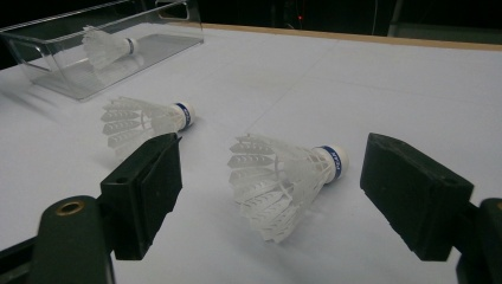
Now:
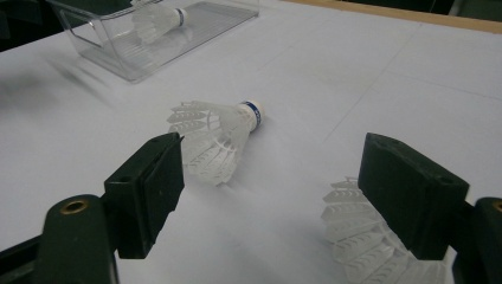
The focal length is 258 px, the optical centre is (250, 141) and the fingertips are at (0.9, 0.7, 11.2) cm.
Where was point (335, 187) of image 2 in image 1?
[235, 152]
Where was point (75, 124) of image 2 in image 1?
[19, 139]
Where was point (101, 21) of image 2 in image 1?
[48, 46]
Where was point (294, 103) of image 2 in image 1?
[224, 105]
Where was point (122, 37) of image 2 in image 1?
[75, 66]
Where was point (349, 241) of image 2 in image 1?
[255, 200]
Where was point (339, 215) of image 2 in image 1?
[245, 179]
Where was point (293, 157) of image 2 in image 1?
[217, 146]
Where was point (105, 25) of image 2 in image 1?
[52, 49]
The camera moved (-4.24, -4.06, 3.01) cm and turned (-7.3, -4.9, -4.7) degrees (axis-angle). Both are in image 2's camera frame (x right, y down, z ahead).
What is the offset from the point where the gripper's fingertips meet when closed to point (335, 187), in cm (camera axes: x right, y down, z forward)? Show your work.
Same point in image 1: (235, 152)
Lens distortion: small
With the camera's turn undone = (235, 152) rotated by (7.3, 4.9, 4.7) degrees = (258, 119)
Disparity in x = 258 - 335 = -77 px
Pixels from centre = 258 - 250 = 8 px
Depth = (focal length * move right - pixels from centre * move ahead) / disparity = (258 * (-4.24) - 8 * 3.01) / (-77) = (-1093.92 - 24.08) / (-77) = -1118 / (-77) = 14.5 cm
Right of the camera = (x - centre x) * depth / focal length = (335 - 250) * 14.5 / 258 = 4.8 cm
Down from the camera = (y - centre y) * depth / focal length = (187 - 141) * 14.5 / 258 = 2.6 cm
From the fingertips = (right, down, depth) - fingertips = (4.8, 2.6, 14.5) - (0.9, 0.7, 11.2) = (3.9, 1.9, 3.3) cm
Between the fingers? no
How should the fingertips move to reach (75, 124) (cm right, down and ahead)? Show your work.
Same point in image 1: (19, 139)
Lens distortion: small
With the camera's turn undone = (19, 139) rotated by (7.3, 4.9, 4.7) degrees = (55, 90)
Disparity in y = 90 - 124 = -34 px
Pixels from centre = 90 - 141 = -51 px
Depth = (focal length * move down - pixels from centre * move ahead) / disparity = (258 * (-4.06) - (-51) * 3.01) / (-34) = (-1047.48 - (-153.51)) / (-34) = -893.97 / (-34) = 26.3 cm
Right of the camera ~ -18.0 cm
Down from the camera ~ -1.8 cm
From the fingertips = (right, down, depth) - fingertips = (-18.0, -1.8, 26.3) - (0.9, 0.7, 11.2) = (-18.9, -2.5, 15.1) cm
Between the fingers? no
